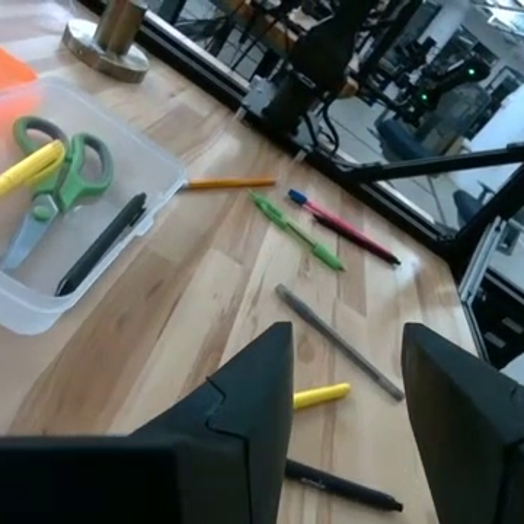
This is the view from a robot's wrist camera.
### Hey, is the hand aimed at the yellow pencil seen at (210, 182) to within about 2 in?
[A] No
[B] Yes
[A] No

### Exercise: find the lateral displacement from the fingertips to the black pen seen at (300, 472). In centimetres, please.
1.8 cm left

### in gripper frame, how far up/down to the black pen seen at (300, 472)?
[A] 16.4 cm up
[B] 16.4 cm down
[B] 16.4 cm down

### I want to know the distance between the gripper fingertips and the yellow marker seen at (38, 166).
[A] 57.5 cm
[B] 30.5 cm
[B] 30.5 cm

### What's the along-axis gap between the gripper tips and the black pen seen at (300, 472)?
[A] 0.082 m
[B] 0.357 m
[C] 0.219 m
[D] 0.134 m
[D] 0.134 m

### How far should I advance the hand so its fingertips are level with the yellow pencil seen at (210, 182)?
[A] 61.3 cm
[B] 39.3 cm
[B] 39.3 cm

